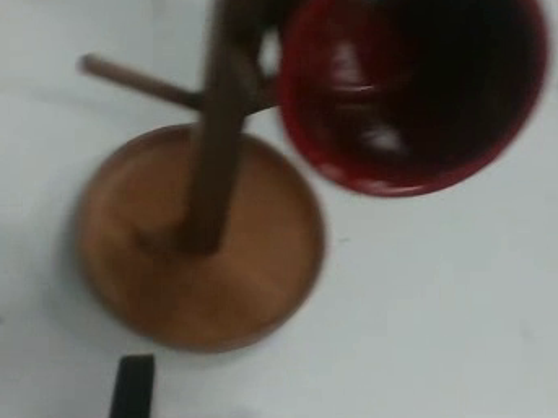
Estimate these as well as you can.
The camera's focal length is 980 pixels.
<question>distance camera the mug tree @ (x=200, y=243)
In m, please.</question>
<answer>0.565</answer>
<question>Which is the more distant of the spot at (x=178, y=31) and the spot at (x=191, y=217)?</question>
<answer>spot at (x=178, y=31)</answer>
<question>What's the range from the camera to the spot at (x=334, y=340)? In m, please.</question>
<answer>0.569</answer>
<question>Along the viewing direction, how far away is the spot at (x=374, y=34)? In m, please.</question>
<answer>0.442</answer>
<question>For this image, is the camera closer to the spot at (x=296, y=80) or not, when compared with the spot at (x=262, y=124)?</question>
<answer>yes</answer>
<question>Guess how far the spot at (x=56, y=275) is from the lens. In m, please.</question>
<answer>0.565</answer>
